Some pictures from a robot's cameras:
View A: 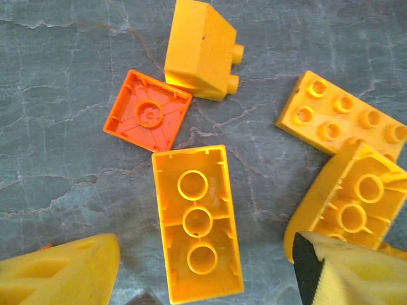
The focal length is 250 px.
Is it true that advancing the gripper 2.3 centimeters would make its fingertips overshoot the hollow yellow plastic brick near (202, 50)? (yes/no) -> No
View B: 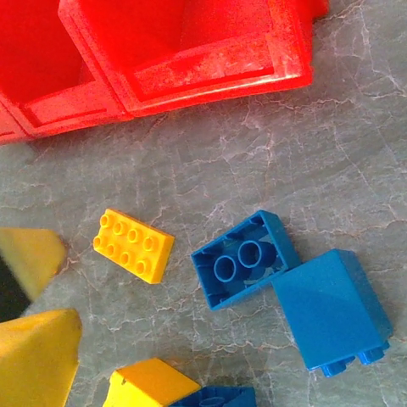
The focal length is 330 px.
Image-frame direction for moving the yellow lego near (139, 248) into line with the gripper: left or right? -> right
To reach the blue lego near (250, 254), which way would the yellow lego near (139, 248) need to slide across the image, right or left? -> right
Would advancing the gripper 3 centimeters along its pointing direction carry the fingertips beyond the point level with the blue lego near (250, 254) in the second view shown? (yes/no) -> No
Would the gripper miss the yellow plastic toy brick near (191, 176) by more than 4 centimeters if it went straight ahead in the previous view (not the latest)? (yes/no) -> No
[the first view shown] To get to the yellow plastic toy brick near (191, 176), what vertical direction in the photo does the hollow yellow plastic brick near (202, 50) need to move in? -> down
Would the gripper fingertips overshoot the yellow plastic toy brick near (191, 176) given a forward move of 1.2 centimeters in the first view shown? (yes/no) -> No
